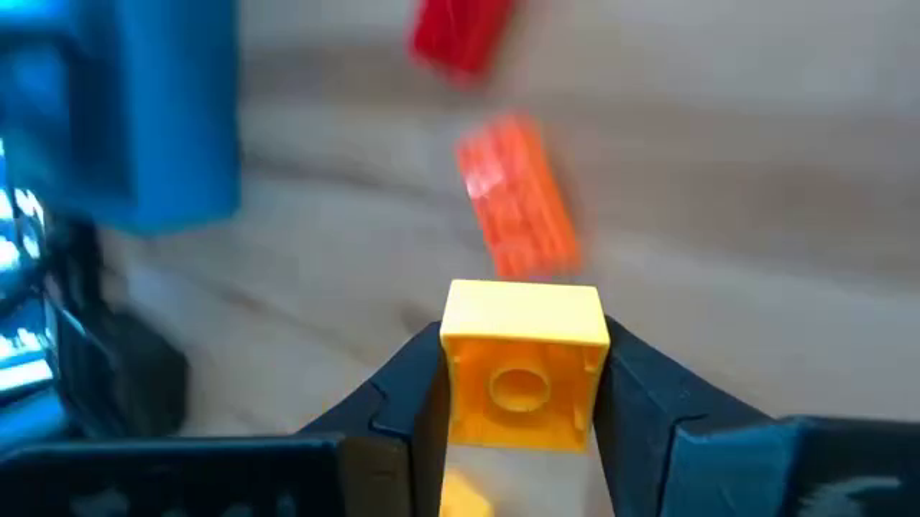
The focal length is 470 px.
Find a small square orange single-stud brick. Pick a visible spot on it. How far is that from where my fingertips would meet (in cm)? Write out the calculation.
Where the fingertips would meet: at (515, 339), depth ≈ 10.9 cm
Small square orange single-stud brick: at (525, 338), depth ≈ 8.5 cm
Ahead = object depth − fingertip depth = 8.5 − 10.9 = -2.4 cm
Right of the fingertips ≈ -0.1 cm
Down from the fingertips ≈ -0.4 cm
Total distance = √(ahead² + right² + down²) = √((-2.4)² + (-0.1)² + (-0.4)²) = 2.4 cm
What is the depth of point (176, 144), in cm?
28.7
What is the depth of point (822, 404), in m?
0.160
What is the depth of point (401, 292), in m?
0.262
